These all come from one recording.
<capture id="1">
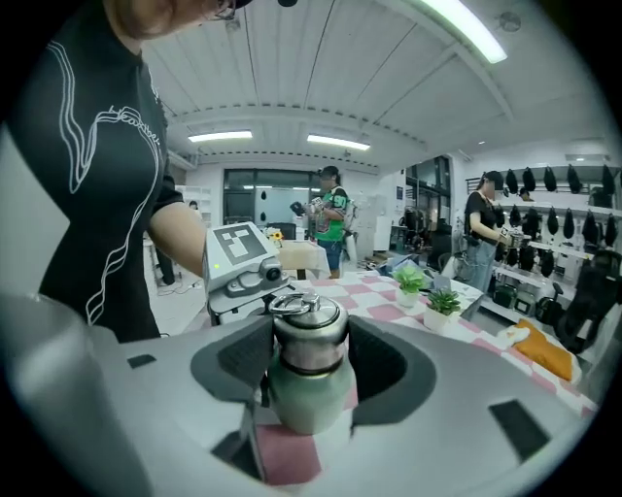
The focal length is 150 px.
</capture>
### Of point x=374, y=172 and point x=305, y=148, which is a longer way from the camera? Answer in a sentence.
Measured from the camera, the farther of point x=374, y=172 and point x=305, y=148 is point x=374, y=172.

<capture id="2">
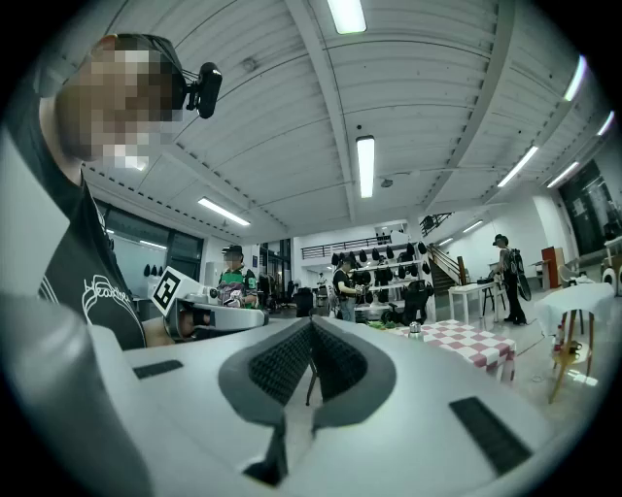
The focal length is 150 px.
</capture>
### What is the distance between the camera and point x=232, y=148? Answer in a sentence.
Relative to the camera, point x=232, y=148 sits at a depth of 1.54 meters.

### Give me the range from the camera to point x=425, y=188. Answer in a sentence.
The depth at point x=425, y=188 is 2.55 meters.

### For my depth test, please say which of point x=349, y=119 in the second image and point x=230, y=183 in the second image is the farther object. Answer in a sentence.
Ranking point x=349, y=119 in the second image and point x=230, y=183 in the second image by depth, the farther comes out as point x=230, y=183 in the second image.

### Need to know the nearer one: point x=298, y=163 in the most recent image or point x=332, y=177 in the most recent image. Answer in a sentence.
Between point x=298, y=163 in the most recent image and point x=332, y=177 in the most recent image, the one that comes first in depth is point x=298, y=163 in the most recent image.

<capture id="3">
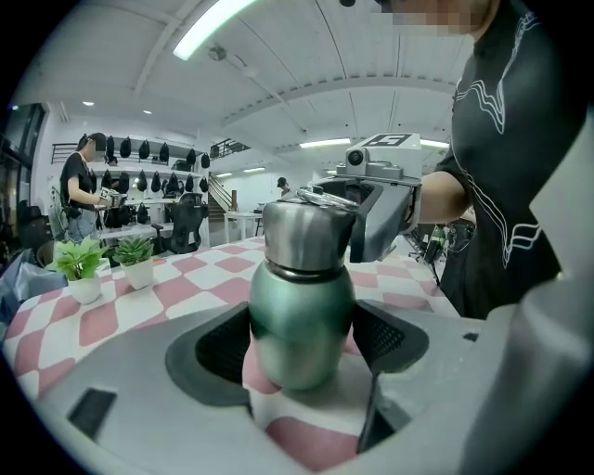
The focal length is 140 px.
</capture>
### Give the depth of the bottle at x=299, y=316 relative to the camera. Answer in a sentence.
The camera sees the bottle at x=299, y=316 at a depth of 0.08 meters.

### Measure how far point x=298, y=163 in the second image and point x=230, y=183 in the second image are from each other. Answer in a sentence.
A string stretched from point x=298, y=163 in the second image to point x=230, y=183 in the second image would measure 1.20 meters.

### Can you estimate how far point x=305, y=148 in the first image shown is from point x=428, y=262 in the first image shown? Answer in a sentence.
The distance from point x=428, y=262 in the first image shown to point x=305, y=148 in the first image shown is 3.55 meters.

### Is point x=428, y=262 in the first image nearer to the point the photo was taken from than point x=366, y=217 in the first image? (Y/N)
Y

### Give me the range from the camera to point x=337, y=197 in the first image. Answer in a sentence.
Seen from the camera, point x=337, y=197 in the first image lies at a depth of 1.40 meters.

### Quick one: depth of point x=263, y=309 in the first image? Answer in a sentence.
Along the camera's viewing axis, point x=263, y=309 in the first image is 0.15 meters out.

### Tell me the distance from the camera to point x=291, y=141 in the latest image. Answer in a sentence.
From the lens, point x=291, y=141 in the latest image is about 3.60 meters away.

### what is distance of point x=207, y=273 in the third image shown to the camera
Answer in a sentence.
Looking through the camera, point x=207, y=273 in the third image shown is about 0.25 meters away.

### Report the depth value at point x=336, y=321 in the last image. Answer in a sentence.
The estimated depth of point x=336, y=321 in the last image from the camera is 0.08 meters.

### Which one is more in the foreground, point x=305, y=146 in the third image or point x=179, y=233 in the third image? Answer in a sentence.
Comparing point x=305, y=146 in the third image and point x=179, y=233 in the third image, the smaller distance from the camera belongs to point x=179, y=233 in the third image.

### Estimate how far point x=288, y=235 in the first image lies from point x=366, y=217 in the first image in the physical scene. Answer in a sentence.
The vector from point x=366, y=217 in the first image to point x=288, y=235 in the first image has a length of 2.52 meters.

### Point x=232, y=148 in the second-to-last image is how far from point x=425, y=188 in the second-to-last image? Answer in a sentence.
The estimated distance from point x=232, y=148 in the second-to-last image to point x=425, y=188 in the second-to-last image is 3.60 meters.

